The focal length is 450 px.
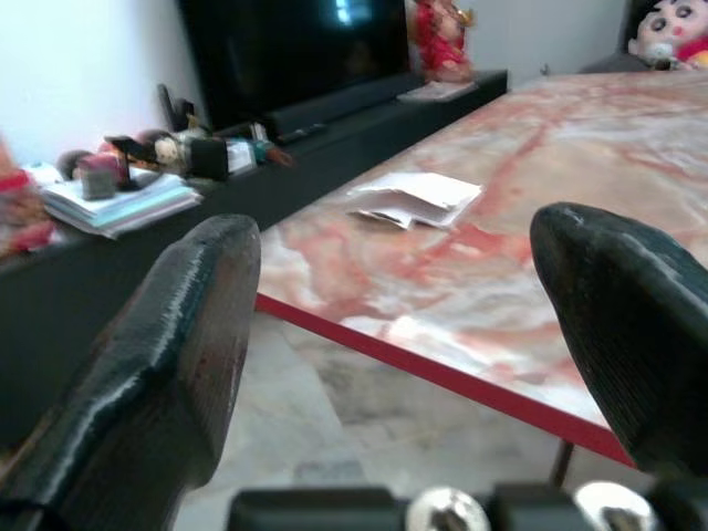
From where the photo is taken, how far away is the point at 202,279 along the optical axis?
0.066 m

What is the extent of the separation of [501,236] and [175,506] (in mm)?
332

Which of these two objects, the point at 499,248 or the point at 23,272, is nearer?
the point at 499,248

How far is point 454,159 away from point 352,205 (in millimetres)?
171

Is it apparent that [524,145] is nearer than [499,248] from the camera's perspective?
No

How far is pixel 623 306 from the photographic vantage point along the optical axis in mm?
68

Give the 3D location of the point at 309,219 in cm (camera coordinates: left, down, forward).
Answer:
(4.3, -4.0, 44.6)

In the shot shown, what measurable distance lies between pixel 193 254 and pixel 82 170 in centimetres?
105.0

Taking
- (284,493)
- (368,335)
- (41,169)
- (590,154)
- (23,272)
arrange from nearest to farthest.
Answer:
(284,493)
(368,335)
(590,154)
(23,272)
(41,169)

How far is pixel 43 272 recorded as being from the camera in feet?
2.825

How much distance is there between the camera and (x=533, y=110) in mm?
704

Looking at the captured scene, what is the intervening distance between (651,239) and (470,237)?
301mm

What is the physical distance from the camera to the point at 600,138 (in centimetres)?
53.5

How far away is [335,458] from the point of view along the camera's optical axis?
1.028 m

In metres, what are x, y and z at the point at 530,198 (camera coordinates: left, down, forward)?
(-0.165, -0.057, 0.415)

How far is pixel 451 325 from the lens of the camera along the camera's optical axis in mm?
273

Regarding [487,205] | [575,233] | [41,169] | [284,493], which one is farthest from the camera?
[41,169]

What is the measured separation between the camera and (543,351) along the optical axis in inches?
9.63

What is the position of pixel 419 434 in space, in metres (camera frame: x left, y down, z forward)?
(-0.157, 0.410, 1.049)

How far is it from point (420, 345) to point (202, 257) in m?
0.209

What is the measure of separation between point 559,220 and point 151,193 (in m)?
1.003

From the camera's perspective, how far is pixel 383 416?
1113 mm

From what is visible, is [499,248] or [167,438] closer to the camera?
[167,438]
